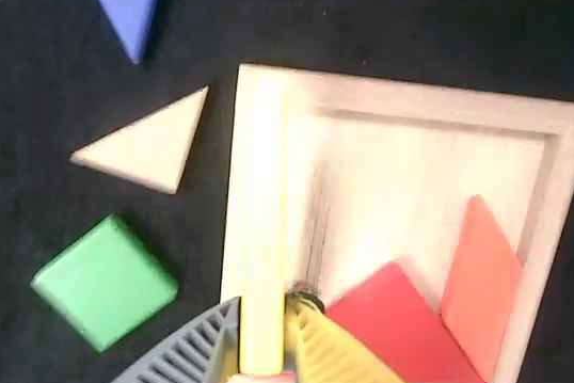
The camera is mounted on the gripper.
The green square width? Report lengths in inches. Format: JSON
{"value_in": 1.5}
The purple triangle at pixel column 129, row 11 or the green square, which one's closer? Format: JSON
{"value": "purple triangle"}
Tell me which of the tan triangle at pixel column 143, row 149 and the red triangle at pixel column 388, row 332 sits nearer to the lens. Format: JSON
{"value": "tan triangle"}
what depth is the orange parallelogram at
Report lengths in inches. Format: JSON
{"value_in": 7.2}
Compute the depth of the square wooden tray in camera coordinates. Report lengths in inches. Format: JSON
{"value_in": 6.3}
